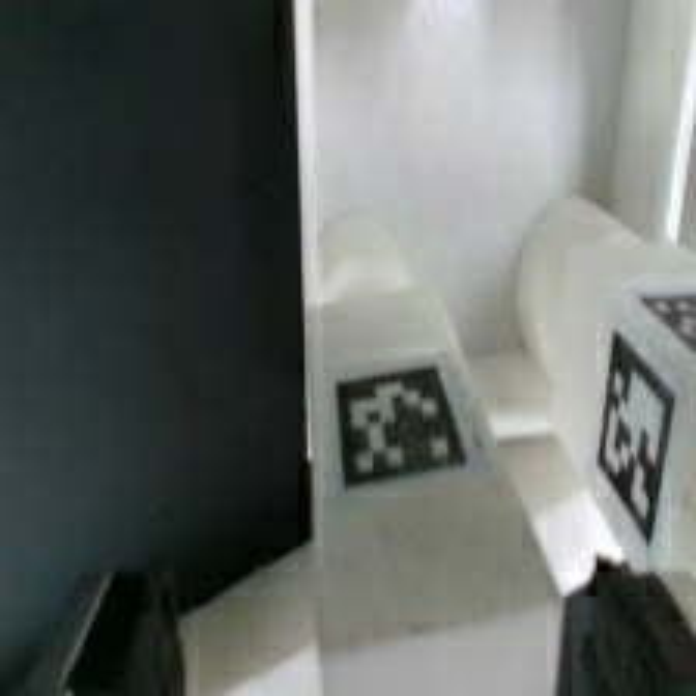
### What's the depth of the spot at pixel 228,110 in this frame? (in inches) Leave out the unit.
5.6

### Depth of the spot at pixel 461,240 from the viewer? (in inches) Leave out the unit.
6.2

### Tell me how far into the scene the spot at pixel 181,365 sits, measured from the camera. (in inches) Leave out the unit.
6.2

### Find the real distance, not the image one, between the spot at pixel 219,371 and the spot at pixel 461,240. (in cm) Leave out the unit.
8.2

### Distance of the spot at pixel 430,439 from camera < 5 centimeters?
no

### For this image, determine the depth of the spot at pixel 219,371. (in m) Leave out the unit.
0.159

